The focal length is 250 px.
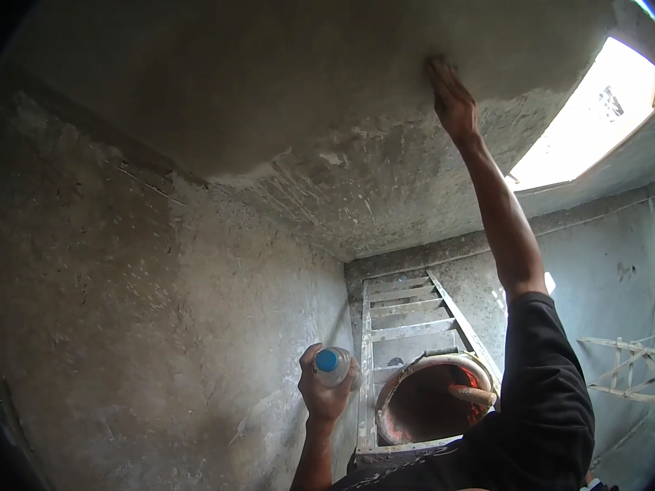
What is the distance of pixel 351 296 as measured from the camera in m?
2.135

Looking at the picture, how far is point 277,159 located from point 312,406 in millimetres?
516

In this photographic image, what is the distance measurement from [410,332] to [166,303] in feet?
2.923

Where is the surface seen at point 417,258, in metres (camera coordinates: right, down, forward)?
(0.769, 0.113, 2.080)

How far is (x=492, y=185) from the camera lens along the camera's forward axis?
32.7cm

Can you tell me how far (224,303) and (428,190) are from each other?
799 mm

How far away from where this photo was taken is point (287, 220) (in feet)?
3.223

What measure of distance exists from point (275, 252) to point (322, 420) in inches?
26.26

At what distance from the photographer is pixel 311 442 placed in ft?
1.085

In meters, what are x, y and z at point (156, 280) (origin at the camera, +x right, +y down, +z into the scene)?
(-0.317, 0.063, 0.386)

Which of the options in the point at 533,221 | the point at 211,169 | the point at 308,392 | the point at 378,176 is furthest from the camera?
the point at 533,221

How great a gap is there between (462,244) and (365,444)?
2.043 metres

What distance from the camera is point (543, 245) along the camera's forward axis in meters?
2.014

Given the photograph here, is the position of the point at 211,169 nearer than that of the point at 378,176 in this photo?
Yes

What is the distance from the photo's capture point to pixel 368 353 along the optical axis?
0.801 meters

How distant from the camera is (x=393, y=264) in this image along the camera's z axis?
2.111 metres

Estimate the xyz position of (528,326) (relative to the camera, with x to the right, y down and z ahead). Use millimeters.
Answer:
(222, 91, 203)

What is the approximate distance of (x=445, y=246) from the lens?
2091 millimetres

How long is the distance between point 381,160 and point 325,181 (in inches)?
6.76

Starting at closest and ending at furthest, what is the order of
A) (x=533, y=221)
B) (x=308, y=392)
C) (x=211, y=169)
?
(x=308, y=392) → (x=211, y=169) → (x=533, y=221)

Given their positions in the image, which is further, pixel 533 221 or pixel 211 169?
pixel 533 221

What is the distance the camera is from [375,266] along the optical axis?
216.7 centimetres

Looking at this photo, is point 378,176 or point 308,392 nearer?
point 308,392
